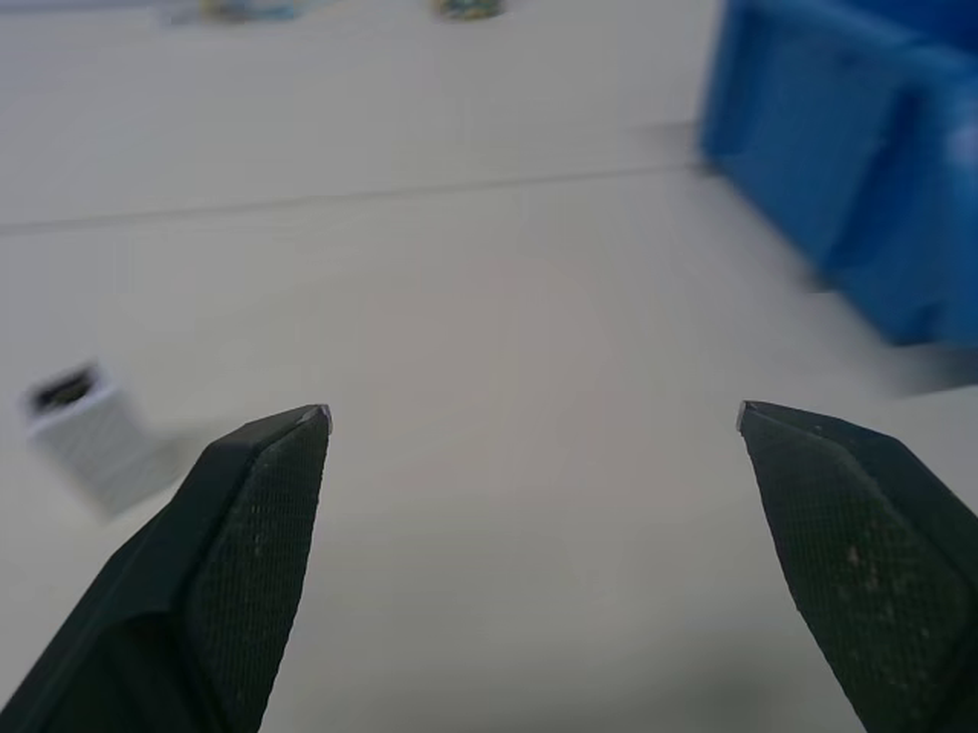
the white coupler at (87, 439), width
Use a full sentence. Answer: From the image, the width of the white coupler at (87, 439) is estimated at 0.021 metres.
Length of the white coupler at (87, 439) (longest side)? Use a full sentence. Answer: Tip to tip, the white coupler at (87, 439) measures about 0.039 metres.
